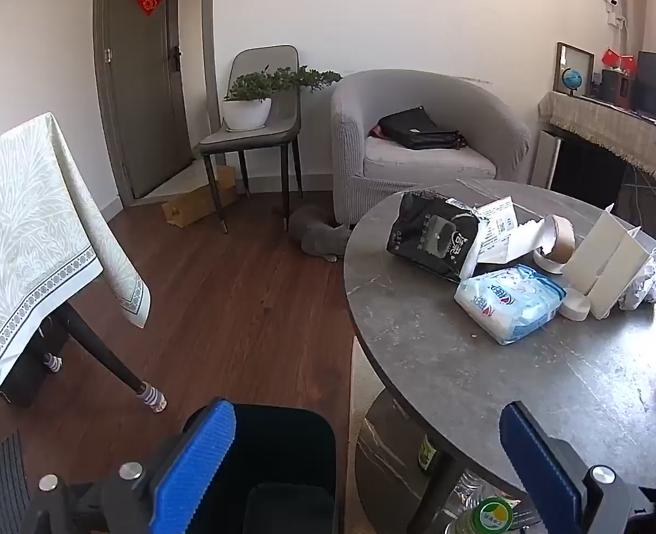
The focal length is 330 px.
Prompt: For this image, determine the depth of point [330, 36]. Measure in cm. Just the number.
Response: 135.4

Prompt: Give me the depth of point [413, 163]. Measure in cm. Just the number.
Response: 106.5

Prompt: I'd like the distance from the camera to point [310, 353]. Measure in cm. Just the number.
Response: 86.7

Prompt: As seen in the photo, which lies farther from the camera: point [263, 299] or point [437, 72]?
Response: point [437, 72]

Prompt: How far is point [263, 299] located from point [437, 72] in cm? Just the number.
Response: 133.7

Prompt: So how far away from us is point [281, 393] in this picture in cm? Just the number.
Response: 76.6

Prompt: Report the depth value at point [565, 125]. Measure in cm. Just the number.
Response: 120.9

